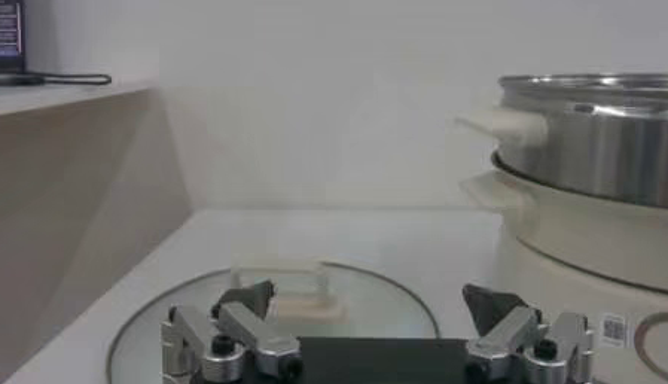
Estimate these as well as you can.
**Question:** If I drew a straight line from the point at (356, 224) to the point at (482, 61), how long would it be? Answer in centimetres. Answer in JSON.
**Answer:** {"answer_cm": 30.0}

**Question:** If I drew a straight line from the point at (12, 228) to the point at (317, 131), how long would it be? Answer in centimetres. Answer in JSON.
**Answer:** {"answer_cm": 54.9}

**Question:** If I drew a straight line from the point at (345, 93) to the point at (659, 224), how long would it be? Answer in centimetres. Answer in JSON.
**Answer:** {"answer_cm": 50.4}

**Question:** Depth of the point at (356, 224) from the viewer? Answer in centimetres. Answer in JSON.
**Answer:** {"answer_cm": 70.6}

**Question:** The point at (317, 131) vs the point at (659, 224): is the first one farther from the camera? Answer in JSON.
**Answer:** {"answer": true}

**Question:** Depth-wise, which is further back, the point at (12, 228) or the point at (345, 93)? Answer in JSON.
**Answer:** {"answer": "point at (12, 228)"}

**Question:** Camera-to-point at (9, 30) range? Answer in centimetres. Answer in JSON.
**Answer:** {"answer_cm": 71.6}

